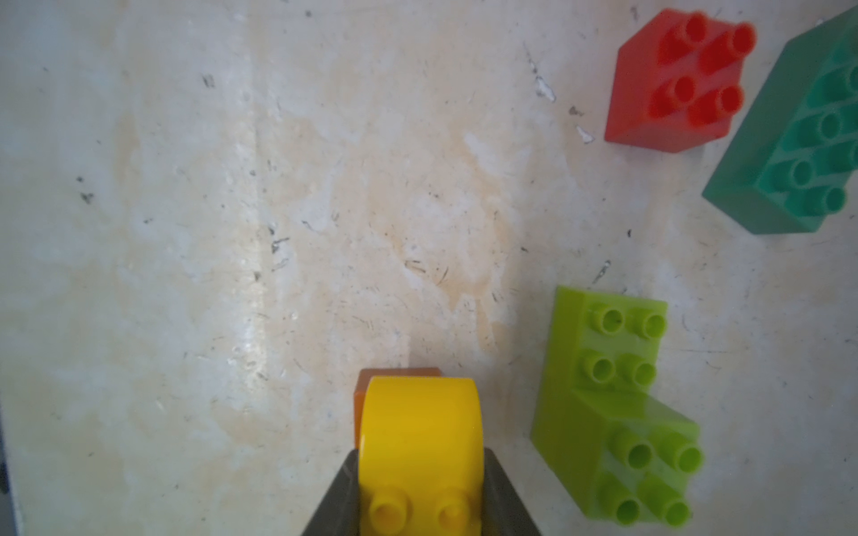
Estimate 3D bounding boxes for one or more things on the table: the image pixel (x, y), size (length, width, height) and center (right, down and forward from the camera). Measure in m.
- red toy block: [676, 88]; [0.033, 0.032, 0.023]; [0.083, -0.056, 0.108] m

